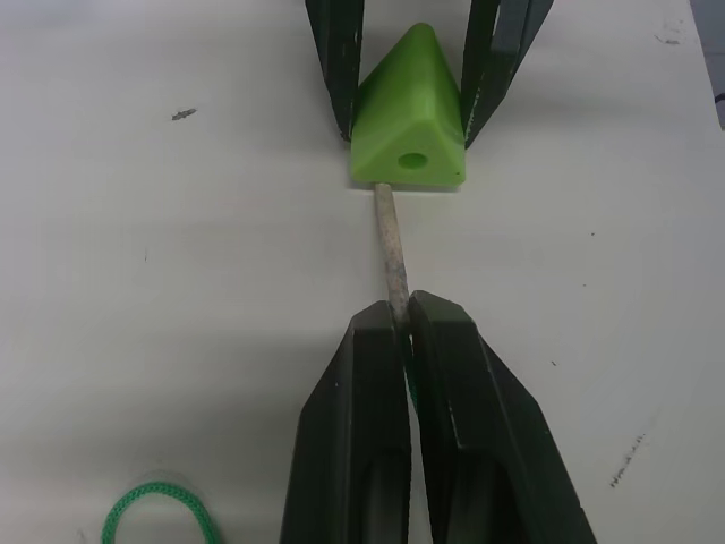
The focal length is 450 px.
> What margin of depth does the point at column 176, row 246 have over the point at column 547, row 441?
The depth of the point at column 176, row 246 minus the depth of the point at column 547, row 441 comes out to 2.3 in.
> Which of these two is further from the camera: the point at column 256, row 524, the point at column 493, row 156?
For the point at column 256, row 524 versus the point at column 493, row 156, the deeper object is the point at column 493, row 156.
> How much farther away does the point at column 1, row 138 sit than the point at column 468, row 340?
From the viewpoint, the point at column 1, row 138 is farther than the point at column 468, row 340 by approximately 2.2 in.
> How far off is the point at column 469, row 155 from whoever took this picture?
By my estimate, the point at column 469, row 155 is 5.1 in from the camera.
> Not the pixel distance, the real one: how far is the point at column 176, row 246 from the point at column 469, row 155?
From the point at column 176, row 246 to the point at column 469, row 155 it is 3.4 in.
